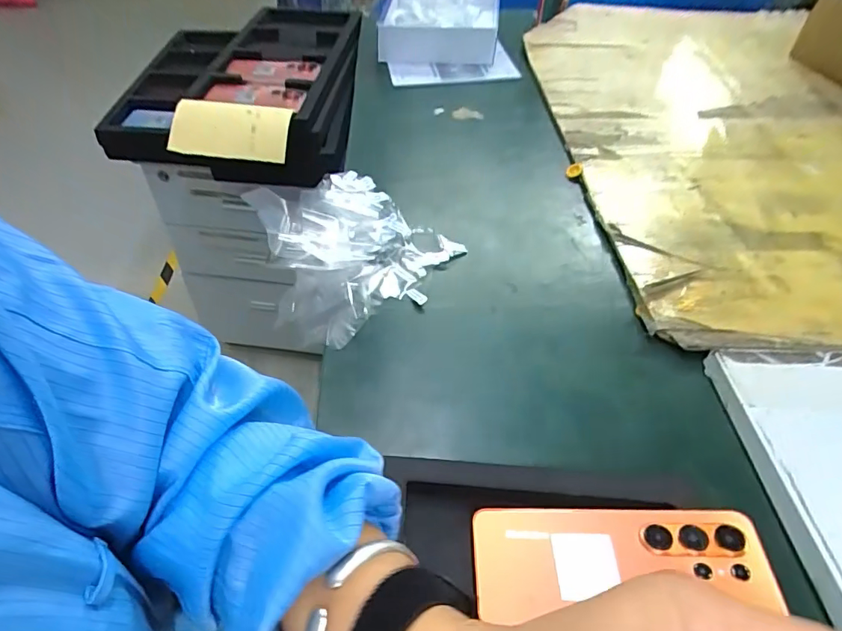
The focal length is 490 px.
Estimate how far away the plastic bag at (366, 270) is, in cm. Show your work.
Edge pixels: (280, 301), (467, 251)
Actual size ≈ 21.1 cm
Size in the image = √((467 − 280)² + (301 − 251)²) = 194 px
Distance = focal length × actual size ÷ size in the image = 490 × 21.1 ÷ 194 = 53.3 cm
